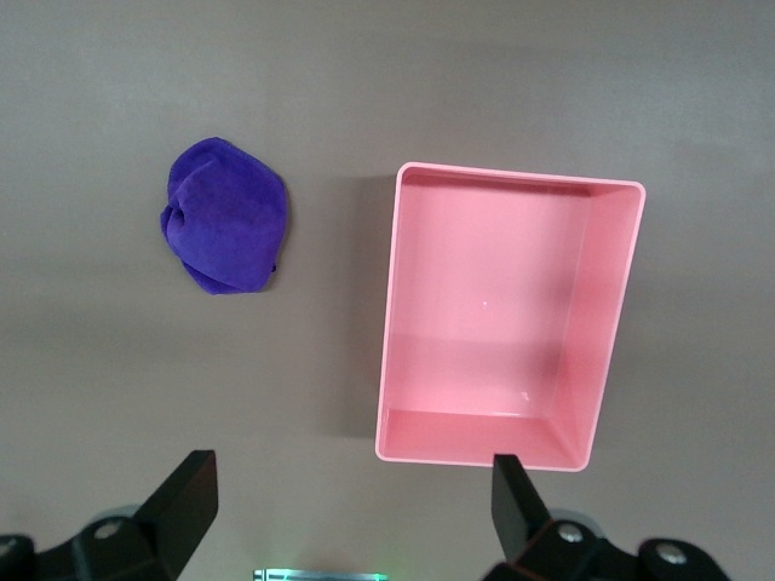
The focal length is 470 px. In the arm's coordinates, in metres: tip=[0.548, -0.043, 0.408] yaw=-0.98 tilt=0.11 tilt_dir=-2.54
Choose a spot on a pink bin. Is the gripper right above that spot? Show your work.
Pink bin: pixel (510, 260)
Spot straight below the gripper: (377, 264)
Error right in the picture ≈ 0.162 m
Error up in the picture ≈ 0.002 m
Picture right, in the arm's axes = (cos(yaw), sin(yaw)) = (cos(-0.98), sin(-0.98)) = (0.557, -0.830)
Picture up, in the arm's axes = (-sin(yaw), cos(yaw)) = (0.830, 0.557)
Move = error right * picture right + error up * picture up = 0.162 * (0.557, -0.830) + 0.002 * (0.830, 0.557) = (0.092, -0.133) m
New position = tip + move = (0.548, -0.043) + (0.092, -0.133) = (0.640, -0.176) m
Length of the move = sqrt(0.092^2 + (-0.133)^2) = 0.162 m
Lined up (within 0.02 m)? 0.162 >= 0.02, so no
